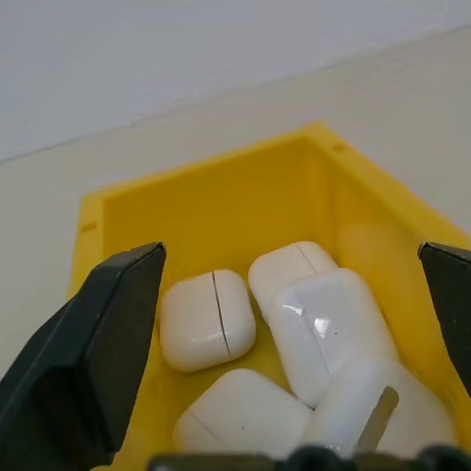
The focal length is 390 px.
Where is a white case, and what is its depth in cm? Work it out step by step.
Location: (243, 414)
Opposite edges: (188, 408), (309, 416)
Size in pixels = √((309 − 188)² + (416 − 408)²) = 121 px
Actual size ≈ 4.4 cm
Depth = focal length × actual size ÷ size in pixels = 390 × 4.4 ÷ 121 = 14.2 cm
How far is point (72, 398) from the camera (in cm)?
6.1
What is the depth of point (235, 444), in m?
0.124
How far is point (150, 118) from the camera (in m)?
0.448
